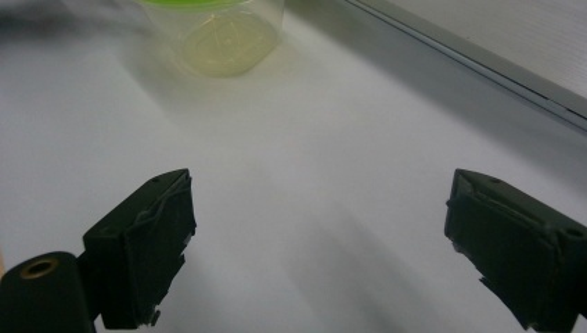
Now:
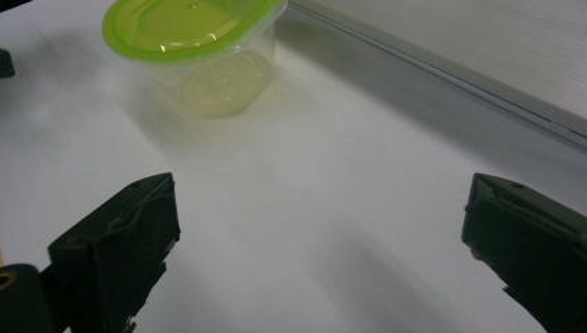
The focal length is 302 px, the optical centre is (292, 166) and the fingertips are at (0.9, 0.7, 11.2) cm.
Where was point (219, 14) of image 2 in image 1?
out of view
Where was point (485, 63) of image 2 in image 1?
[489, 40]
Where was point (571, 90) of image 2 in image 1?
[570, 70]
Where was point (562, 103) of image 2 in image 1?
[561, 81]
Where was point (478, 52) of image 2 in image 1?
[483, 29]
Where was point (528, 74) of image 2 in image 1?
[530, 53]
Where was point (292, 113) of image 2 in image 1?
[297, 78]
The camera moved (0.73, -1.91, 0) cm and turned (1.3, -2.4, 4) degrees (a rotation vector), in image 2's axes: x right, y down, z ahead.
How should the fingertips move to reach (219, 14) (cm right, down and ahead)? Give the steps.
In image 1: out of view, so can't triangulate
Depth ~ 16.8 cm
Right of the camera = (x - centre x) * depth / focal length = (219 - 292) * 16.8 / 302 = -4.1 cm
Down from the camera = (y - centre y) * depth / focal length = (14 - 166) * 16.8 / 302 = -8.5 cm
From the fingertips = (right, down, depth) - fingertips = (-4.1, -8.5, 16.8) - (0.9, 0.7, 11.2) = (-5.0, -9.2, 5.6) cm
Between the fingers? no
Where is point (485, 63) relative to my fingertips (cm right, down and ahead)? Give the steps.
In image 1: (489, 40)
Lens distortion: small
With the camera's turn undone = (489, 40) rotated by (-1.3, 2.4, -4) degrees = (496, 30)
Parallax in y = 30 - 63 = -33 px
Pixels from centre = 30 - 166 = -136 px
Depth = (focal length * move down - pixels from centre * move ahead) / parallax = (302 * (-1.91) - (-136) * 0) / (-33) = (-576.82 - 0) / (-33) = -576.82 / (-33) = 17.5 cm
Right of the camera = (x - centre x) * depth / focal length = (485 - 292) * 17.5 / 302 = 11.2 cm
Down from the camera = (y - centre y) * depth / focal length = (63 - 166) * 17.5 / 302 = -6.0 cm
From the fingertips = (right, down, depth) - fingertips = (11.2, -6.0, 17.5) - (0.9, 0.7, 11.2) = (10.3, -6.7, 6.3) cm
Between the fingers? no
